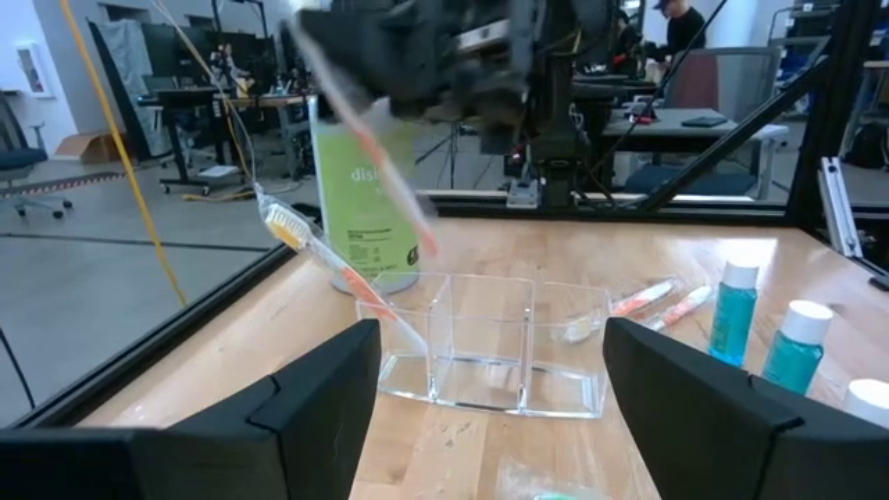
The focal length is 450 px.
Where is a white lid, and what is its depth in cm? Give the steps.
Location: (807, 320)
Opposite edges: (800, 342), (813, 303)
Size in the image = √((813 − 800)² + (342 − 303)²) = 41 px
Actual size ≈ 2.6 cm
Distance from the camera = focal length × actual size / size in the image = 450 × 2.6 / 41 = 28.5 cm
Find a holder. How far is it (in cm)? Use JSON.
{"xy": [510, 360], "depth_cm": 40.0}
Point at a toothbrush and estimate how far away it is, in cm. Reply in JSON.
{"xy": [292, 229], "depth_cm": 28.9}
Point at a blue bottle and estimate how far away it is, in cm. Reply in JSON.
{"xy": [798, 352], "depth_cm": 27.6}
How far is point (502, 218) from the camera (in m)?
0.755
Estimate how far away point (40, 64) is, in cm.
392.2
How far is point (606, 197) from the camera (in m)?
0.745
